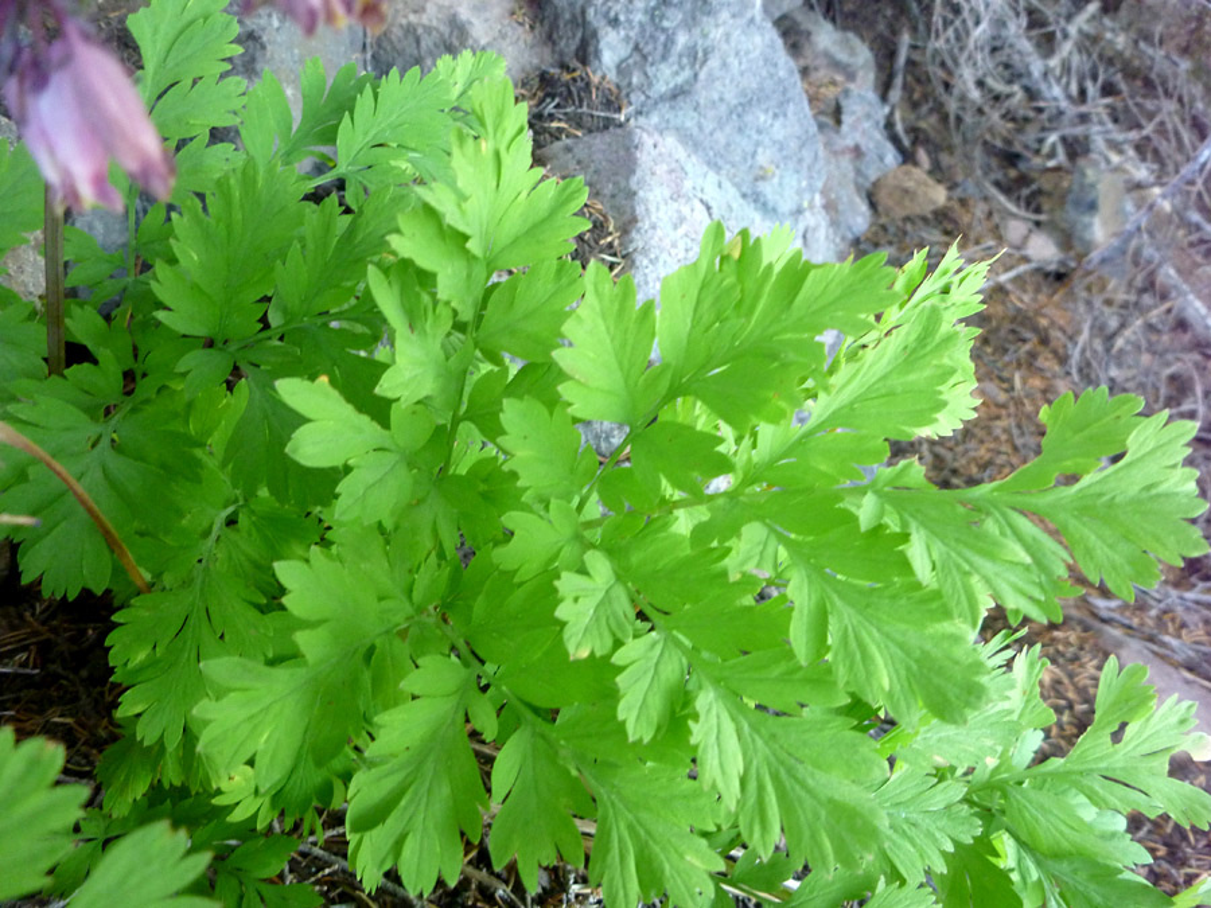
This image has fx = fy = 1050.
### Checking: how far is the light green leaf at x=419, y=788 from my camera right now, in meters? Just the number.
0.273

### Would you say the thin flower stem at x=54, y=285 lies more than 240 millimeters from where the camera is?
yes

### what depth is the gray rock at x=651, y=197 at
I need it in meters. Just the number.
0.519

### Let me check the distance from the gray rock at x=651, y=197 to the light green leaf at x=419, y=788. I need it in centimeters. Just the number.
33.4

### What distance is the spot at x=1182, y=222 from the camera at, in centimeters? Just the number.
77.6

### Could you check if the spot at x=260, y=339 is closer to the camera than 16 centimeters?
no

